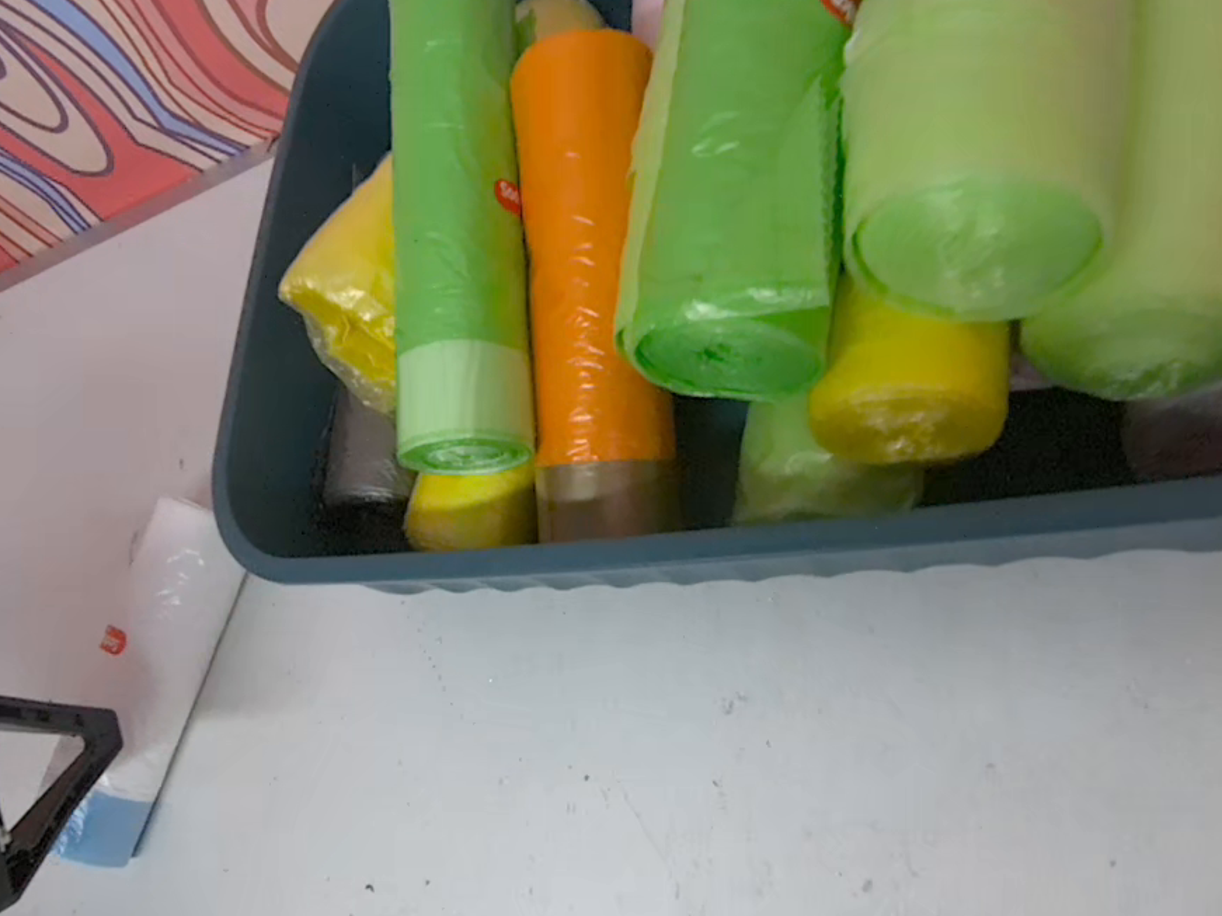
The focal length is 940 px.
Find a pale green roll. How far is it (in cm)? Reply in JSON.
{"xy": [991, 55], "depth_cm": 17.2}
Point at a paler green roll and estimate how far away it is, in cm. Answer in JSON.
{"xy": [467, 417], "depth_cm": 28.2}
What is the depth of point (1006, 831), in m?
0.250
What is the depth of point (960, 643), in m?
0.268
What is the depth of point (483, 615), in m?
0.357
